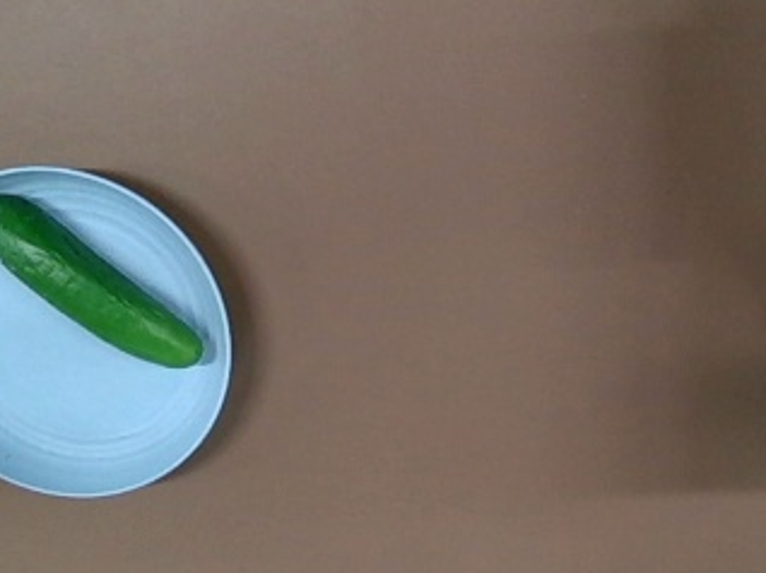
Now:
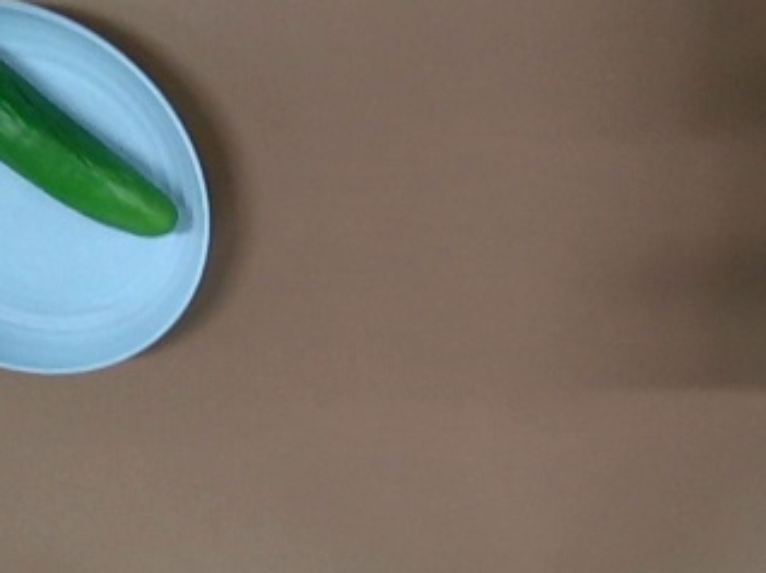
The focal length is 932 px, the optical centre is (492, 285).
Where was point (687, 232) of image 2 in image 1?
[659, 346]
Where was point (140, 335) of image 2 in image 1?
[168, 459]
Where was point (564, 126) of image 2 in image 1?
[542, 256]
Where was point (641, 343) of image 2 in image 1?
[626, 450]
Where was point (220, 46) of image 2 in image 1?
[241, 200]
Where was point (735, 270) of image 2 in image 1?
[706, 379]
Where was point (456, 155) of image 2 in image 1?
[448, 285]
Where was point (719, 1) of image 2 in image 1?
[668, 143]
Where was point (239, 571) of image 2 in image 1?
out of view
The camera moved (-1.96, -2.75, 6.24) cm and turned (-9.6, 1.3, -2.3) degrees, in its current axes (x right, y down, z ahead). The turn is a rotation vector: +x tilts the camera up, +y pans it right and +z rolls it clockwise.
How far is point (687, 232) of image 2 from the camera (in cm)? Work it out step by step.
In image 1: (659, 346)
Lens distortion: small
Without the rotation = (659, 346) rotated by (9.6, -1.3, 2.3) degrees = (638, 196)
Shift in x = 638 - 687 = -49 px
Pixels from centre = 638 - 492 = 146 px
Depth = (focal length * move right - pixels from centre * move ahead) / shift = (932 * (-1.96) - 146 * 6.24) / (-49) = (-1826.72 - 911.04) / (-49) = -2737.76 / (-49) = 55.9 cm
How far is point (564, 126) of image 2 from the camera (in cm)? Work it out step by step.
In image 1: (542, 256)
Lens distortion: small
Without the rotation = (542, 256) rotated by (9.6, -1.3, 2.3) degrees = (526, 99)
Shift in x = 526 - 564 = -38 px
Pixels from centre = 526 - 492 = 34 px
Depth = (focal length * move right - pixels from centre * move ahead) / shift = (932 * (-1.96) - 34 * 6.24) / (-38) = (-1826.72 - 212.16) / (-38) = -2038.88 / (-38) = 53.7 cm
